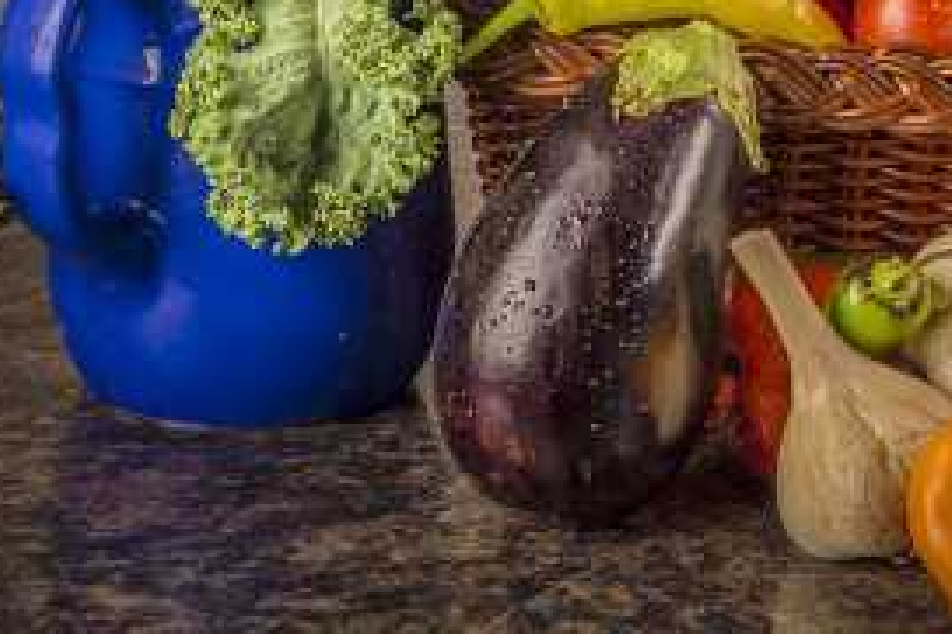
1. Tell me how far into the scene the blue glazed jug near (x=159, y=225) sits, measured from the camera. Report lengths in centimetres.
The range from the camera to the blue glazed jug near (x=159, y=225) is 114.4 cm.
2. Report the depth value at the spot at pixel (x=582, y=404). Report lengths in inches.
The depth of the spot at pixel (x=582, y=404) is 41.9 in.
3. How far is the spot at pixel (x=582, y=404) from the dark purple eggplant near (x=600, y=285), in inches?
The distance of the spot at pixel (x=582, y=404) from the dark purple eggplant near (x=600, y=285) is about 1.4 in.
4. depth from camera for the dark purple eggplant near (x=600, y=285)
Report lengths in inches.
From the viewpoint of this photo, the dark purple eggplant near (x=600, y=285) is 41.9 in away.
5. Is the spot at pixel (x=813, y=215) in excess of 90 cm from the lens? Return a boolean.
True
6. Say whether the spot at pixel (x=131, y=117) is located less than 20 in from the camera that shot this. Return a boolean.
False
